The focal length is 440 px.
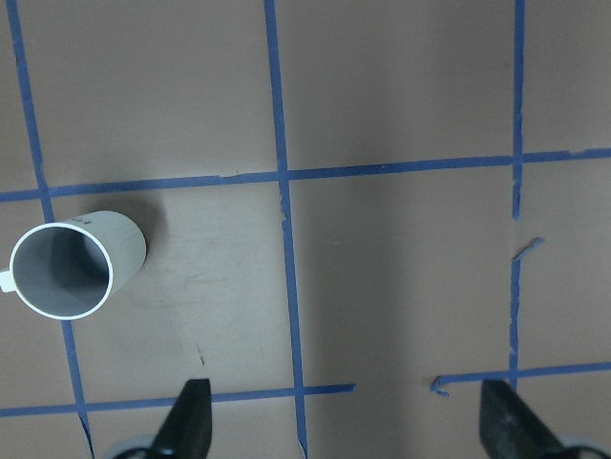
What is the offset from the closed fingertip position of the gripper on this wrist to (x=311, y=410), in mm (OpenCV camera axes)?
(-8, 142, 332)

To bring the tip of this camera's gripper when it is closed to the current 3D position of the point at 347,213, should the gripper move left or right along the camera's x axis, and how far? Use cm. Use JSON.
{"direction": "right", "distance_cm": 2.7}

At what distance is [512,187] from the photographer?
0.454m

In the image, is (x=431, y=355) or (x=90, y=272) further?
(x=431, y=355)

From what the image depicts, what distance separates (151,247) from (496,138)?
366 mm

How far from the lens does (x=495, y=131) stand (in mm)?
443

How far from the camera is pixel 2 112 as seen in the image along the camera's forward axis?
0.420 metres

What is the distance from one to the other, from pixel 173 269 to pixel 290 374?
169 mm

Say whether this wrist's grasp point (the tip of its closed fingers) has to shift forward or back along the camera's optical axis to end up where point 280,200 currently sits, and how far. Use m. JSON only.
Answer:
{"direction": "forward", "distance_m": 0.287}

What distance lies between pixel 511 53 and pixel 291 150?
9.19 inches

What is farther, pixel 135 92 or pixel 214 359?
pixel 214 359

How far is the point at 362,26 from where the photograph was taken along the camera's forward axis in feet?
1.378

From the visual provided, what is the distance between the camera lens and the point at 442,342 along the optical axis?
1.586 feet

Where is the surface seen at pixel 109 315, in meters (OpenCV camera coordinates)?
(-0.208, 0.087, 0.462)

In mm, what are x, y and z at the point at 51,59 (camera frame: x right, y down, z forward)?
(-241, -161, 414)

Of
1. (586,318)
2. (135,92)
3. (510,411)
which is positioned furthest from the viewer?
(586,318)

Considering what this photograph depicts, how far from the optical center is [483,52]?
1.406 ft

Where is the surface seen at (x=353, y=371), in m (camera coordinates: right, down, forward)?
(0.050, 0.153, 0.485)

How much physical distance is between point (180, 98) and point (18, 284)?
21.4 centimetres

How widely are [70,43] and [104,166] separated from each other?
11.6cm

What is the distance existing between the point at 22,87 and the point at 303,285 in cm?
33.1

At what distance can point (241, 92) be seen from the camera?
42.6 cm

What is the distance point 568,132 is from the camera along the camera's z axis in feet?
1.465

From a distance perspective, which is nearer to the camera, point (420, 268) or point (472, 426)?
point (420, 268)

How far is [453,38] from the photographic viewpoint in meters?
0.425

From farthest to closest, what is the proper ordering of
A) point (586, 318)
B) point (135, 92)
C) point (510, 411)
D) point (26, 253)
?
point (586, 318) → point (135, 92) → point (26, 253) → point (510, 411)

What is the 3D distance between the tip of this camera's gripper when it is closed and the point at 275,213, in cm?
30.2
